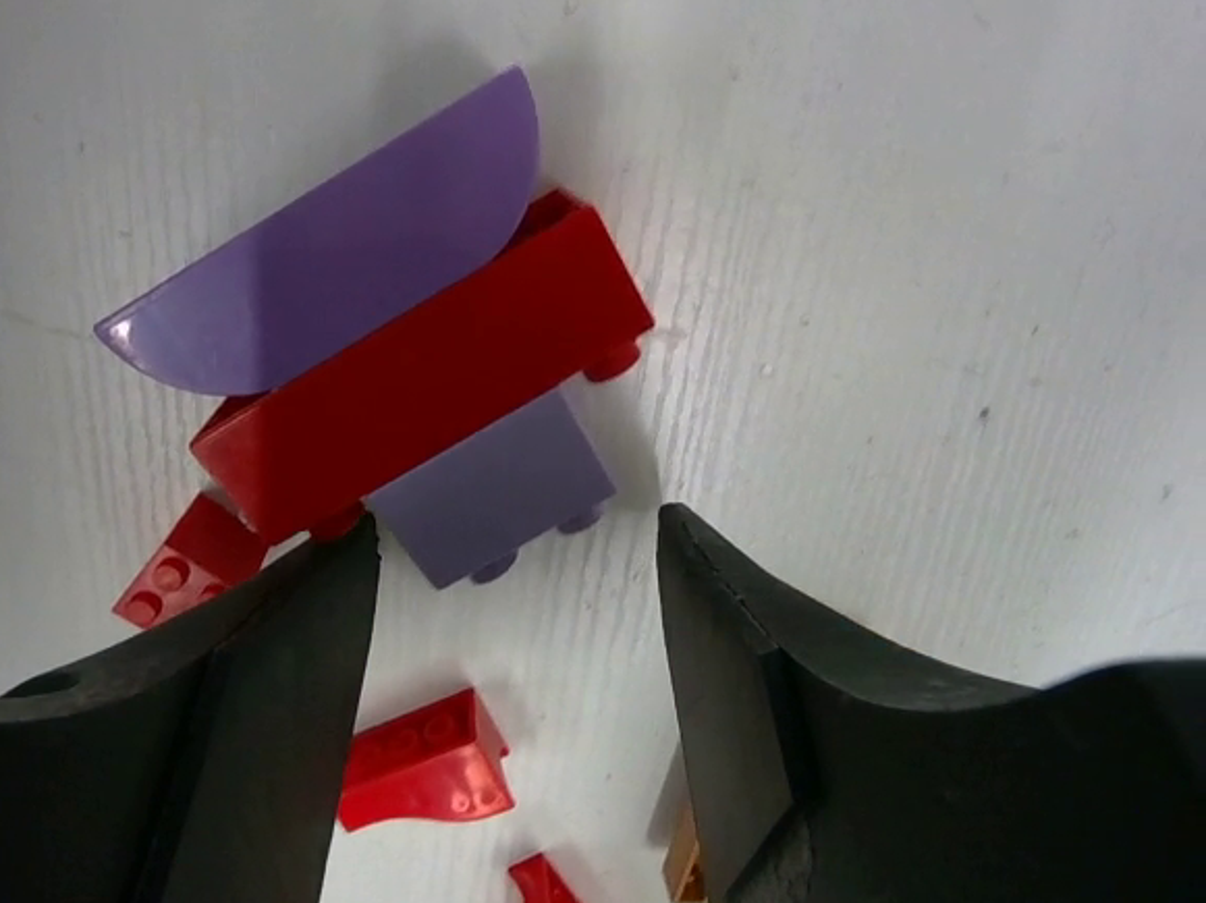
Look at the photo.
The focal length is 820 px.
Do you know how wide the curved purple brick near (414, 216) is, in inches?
0.7 inches
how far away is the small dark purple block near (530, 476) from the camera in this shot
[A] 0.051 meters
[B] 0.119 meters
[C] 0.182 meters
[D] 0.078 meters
B
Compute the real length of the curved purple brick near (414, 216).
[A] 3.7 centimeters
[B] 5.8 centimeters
B
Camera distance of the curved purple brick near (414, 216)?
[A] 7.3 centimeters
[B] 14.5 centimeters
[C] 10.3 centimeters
C
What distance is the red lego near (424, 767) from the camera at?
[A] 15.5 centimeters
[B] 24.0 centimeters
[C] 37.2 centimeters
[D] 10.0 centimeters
A
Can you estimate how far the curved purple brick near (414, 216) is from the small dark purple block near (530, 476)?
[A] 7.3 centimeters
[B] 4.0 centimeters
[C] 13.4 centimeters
B
